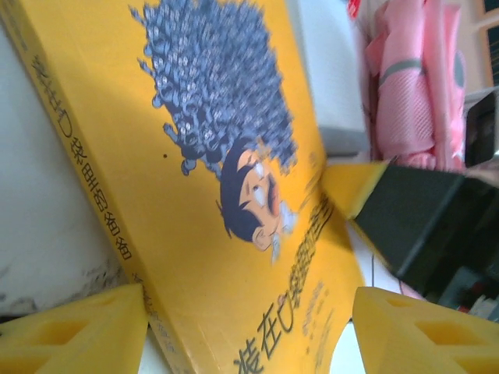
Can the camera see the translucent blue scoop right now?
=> No.
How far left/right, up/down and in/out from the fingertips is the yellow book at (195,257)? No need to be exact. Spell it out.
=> Left two centimetres / up one centimetre / forward one centimetre.
